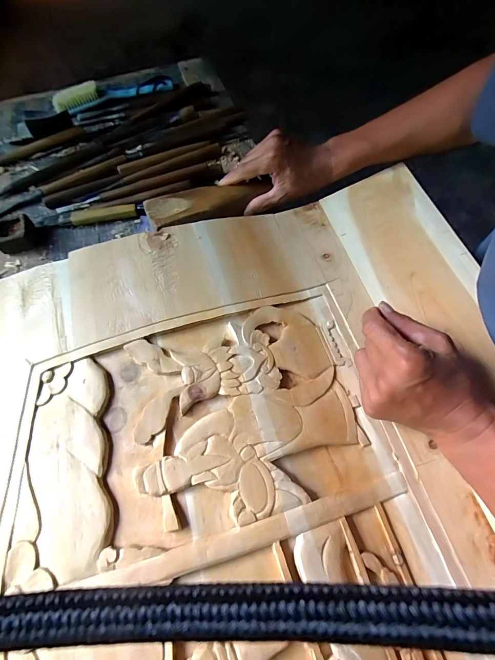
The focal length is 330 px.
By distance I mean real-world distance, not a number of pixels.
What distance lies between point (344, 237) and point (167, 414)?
31.9cm

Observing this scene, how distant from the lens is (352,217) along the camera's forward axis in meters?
0.454

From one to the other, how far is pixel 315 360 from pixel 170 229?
0.779 ft

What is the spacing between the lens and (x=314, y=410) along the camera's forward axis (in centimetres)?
33.2

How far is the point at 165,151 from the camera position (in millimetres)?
554

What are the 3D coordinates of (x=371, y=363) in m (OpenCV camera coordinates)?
(0.116, 0.031, 0.307)

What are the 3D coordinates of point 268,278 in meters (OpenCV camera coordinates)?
(0.026, -0.064, 0.406)

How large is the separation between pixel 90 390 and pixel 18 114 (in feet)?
2.050

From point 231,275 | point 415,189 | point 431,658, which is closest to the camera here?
point 431,658

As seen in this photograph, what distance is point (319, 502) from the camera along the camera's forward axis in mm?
290

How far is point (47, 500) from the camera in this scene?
28.2cm

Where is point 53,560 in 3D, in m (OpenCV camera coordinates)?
(-0.156, 0.185, 0.263)

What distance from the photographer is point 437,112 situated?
16.52 inches

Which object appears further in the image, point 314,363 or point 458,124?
point 458,124

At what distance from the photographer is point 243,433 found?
30.7cm

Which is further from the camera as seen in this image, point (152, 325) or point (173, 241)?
point (173, 241)

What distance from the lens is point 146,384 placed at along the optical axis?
329 mm

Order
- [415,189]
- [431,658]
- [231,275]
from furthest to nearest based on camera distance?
[415,189]
[231,275]
[431,658]

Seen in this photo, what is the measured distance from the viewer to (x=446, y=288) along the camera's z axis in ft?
1.257

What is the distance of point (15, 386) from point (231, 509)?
9.66 inches

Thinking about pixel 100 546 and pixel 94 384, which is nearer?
pixel 100 546

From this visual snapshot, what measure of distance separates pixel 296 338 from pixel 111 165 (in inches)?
17.20

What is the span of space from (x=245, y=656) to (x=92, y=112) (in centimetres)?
80.9
